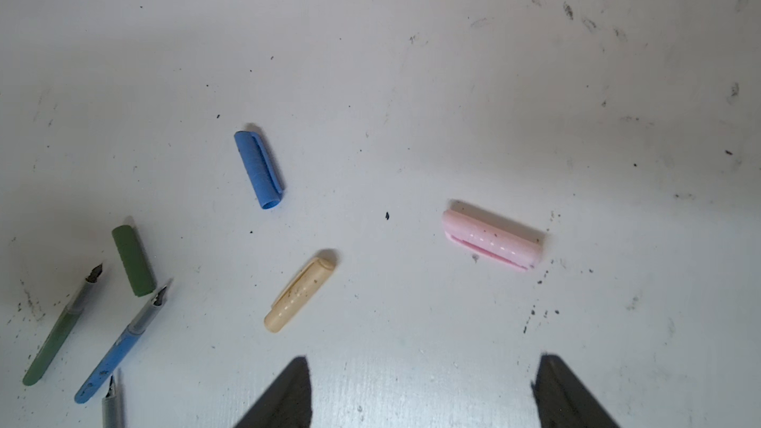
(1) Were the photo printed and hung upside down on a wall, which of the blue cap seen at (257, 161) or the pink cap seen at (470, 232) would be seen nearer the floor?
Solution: The blue cap.
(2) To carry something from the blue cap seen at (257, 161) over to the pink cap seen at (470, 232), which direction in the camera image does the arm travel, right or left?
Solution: Right.
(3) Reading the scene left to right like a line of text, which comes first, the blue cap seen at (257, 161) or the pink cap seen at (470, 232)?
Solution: The blue cap.
